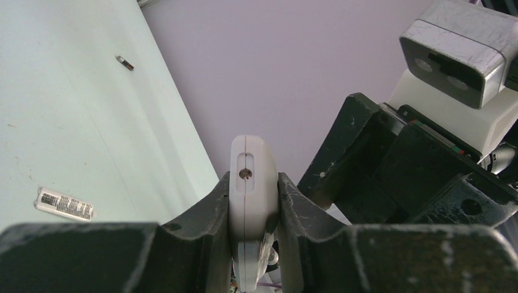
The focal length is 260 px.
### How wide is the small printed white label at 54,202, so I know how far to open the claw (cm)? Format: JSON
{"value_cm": 2.1}

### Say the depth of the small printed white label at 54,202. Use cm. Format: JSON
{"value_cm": 26.5}

